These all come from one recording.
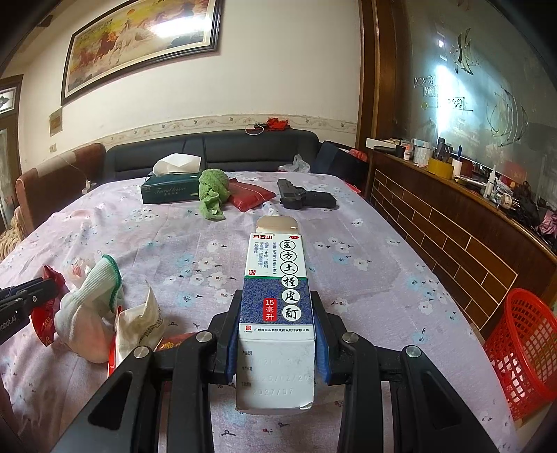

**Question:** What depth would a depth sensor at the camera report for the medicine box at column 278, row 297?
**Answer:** about 4.1 inches

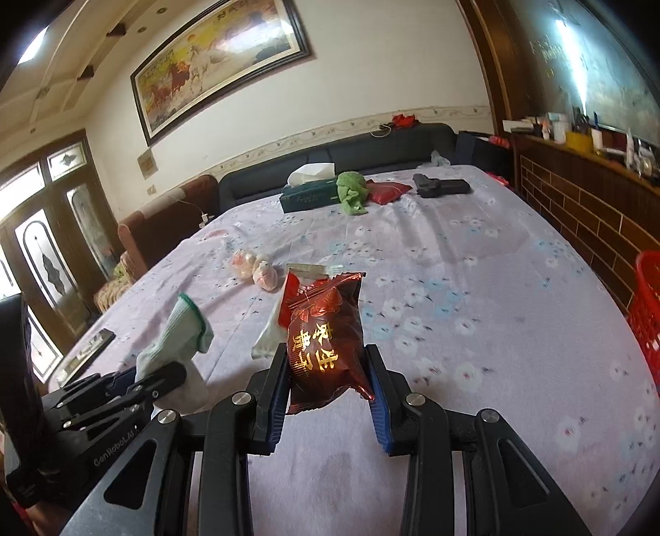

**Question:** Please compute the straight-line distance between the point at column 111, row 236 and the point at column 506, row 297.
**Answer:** about 153.9 inches

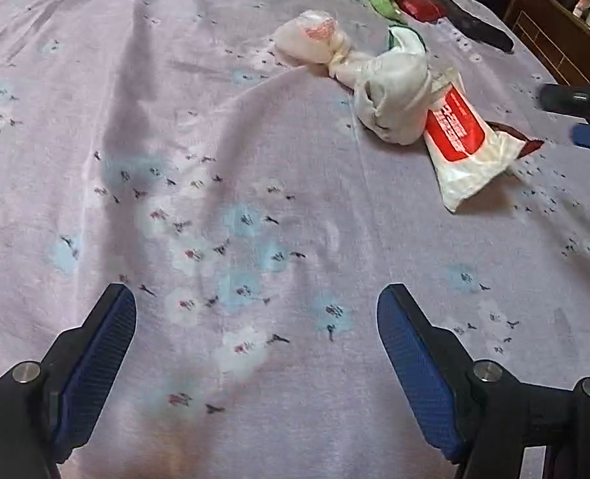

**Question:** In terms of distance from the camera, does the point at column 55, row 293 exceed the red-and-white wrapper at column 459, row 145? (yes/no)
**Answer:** no

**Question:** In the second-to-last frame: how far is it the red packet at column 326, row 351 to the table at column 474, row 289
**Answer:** about 7.7 inches

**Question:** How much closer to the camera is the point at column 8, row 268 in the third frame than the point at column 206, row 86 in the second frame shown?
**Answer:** 53.2 inches

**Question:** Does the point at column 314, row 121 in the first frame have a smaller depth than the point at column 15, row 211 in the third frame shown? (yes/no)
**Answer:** no

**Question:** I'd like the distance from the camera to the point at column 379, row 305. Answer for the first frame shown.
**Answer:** about 8.3 inches

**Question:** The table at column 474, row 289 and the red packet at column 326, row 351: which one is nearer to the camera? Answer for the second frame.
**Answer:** the red packet

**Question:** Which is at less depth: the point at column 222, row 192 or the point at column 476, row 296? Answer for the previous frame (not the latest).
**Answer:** the point at column 476, row 296

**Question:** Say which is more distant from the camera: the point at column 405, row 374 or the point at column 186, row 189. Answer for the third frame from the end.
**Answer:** the point at column 186, row 189

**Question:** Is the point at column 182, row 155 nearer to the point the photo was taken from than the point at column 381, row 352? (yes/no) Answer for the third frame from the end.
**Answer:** no

